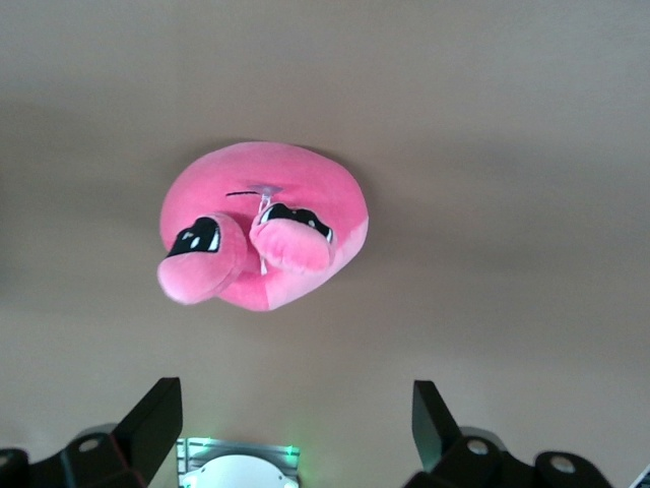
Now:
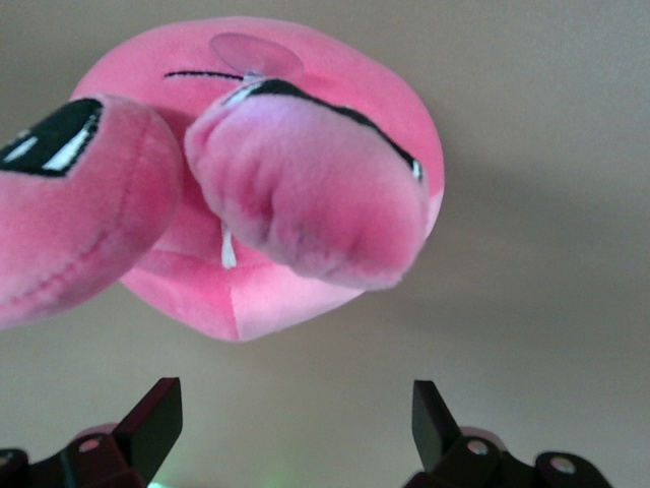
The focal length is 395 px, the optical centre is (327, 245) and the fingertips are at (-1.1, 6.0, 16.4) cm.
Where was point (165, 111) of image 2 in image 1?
[232, 214]
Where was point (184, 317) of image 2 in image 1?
[240, 301]
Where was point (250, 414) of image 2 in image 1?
[272, 370]
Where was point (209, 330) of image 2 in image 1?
[253, 306]
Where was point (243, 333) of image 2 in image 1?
[271, 305]
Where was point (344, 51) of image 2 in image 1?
[302, 164]
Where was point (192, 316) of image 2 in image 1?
[245, 299]
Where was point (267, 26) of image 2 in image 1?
[265, 161]
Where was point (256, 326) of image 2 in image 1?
[277, 301]
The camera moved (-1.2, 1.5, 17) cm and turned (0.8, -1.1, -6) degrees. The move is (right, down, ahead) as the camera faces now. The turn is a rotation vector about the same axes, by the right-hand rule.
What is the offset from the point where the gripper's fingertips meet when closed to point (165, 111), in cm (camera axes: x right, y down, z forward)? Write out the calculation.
Match in image 1: (232, 214)
Lens distortion: small
Without the rotation = (232, 214) rotated by (-0.8, 1.1, 6) degrees = (244, 210)
Disparity in y = 210 − 111 = 99 px
Pixels from centre = 210 − 245 = -35 px
Depth = (focal length × move down − pixels from centre × move ahead) / disparity = (395 × 1.5 − (-35) × 17) / 99 = (592.5 − (-595)) / 99 = 1187.5 / 99 = 12.0 cm
Right of the camera = (x − centre x) × depth / focal length = (165 − 327) × 12.0 / 395 = -4.9 cm
Down from the camera = (y − centre y) × depth / focal length = (111 − 245) × 12.0 / 395 = -4.1 cm
From the fingertips = (right, down, depth) − fingertips = (-4.9, -4.1, 12.0) − (-1.1, 6.0, 16.4) = (-3.8, -10.1, -4.4) cm
If I closed now, would that point be between the fingertips? no
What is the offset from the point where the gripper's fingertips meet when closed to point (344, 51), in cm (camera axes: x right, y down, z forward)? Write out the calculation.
Match in image 1: (302, 164)
Lens distortion: small
Without the rotation = (302, 164) rotated by (-0.8, 1.1, 6) degrees = (318, 168)
Disparity in y = 168 − 51 = 117 px
Pixels from centre = 168 − 245 = -77 px
Depth = (focal length × move down − pixels from centre × move ahead) / disparity = (395 × 1.5 − (-77) × 17) / 117 = (592.5 − (-1309)) / 117 = 1901.5 / 117 = 16.3 cm
Right of the camera = (x − centre x) × depth / focal length = (344 − 327) × 16.3 / 395 = 0.7 cm
Down from the camera = (y − centre y) × depth / focal length = (51 − 245) × 16.3 / 395 = -8.0 cm
From the fingertips = (right, down, depth) − fingertips = (0.7, -8.0, 16.3) − (-1.1, 6.0, 16.4) = (1.8, -14.0, -0.1) cm
If I closed now, would that point be between the fingertips? no
